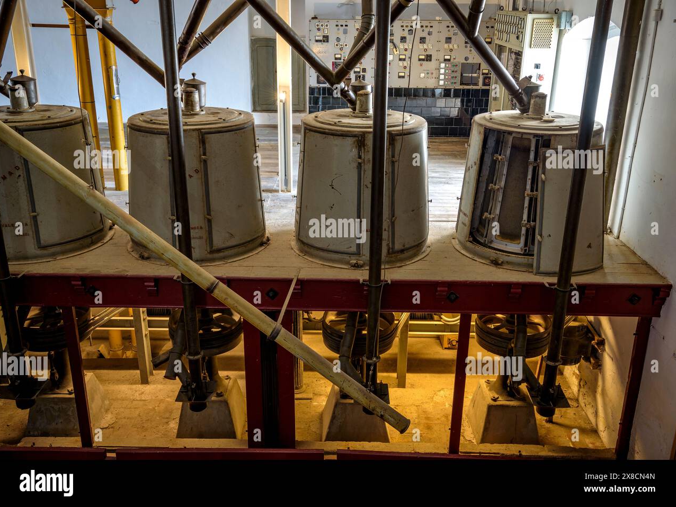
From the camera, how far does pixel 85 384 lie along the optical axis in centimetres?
662

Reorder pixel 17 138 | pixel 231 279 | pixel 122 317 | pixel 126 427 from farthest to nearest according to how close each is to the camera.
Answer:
1. pixel 122 317
2. pixel 126 427
3. pixel 231 279
4. pixel 17 138

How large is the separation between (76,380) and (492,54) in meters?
5.63

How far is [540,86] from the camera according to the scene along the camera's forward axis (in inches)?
261

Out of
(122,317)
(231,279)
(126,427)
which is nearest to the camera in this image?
(231,279)

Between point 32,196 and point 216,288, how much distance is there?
8.79 ft

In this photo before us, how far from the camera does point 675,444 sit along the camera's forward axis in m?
5.77

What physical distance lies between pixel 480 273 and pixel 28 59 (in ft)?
24.3

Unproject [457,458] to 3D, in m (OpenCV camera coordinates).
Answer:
(1.28, 2.20, 6.56)

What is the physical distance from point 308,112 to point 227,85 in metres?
1.96

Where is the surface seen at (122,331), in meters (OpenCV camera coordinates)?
(-3.72, 1.34, 10.50)

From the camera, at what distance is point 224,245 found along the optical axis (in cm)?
641

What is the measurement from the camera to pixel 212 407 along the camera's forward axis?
24.5ft

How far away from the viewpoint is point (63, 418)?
7.77 meters

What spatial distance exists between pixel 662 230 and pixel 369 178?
2959 mm

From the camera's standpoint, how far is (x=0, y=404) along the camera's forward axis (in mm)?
8387

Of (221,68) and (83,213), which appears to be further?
(221,68)

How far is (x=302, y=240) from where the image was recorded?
660 centimetres

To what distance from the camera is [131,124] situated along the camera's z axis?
6236 mm

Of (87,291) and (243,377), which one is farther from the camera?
(243,377)

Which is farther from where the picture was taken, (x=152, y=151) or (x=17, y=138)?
(x=152, y=151)

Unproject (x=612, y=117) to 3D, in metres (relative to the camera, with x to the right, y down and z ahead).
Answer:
(2.96, -1.47, 6.60)
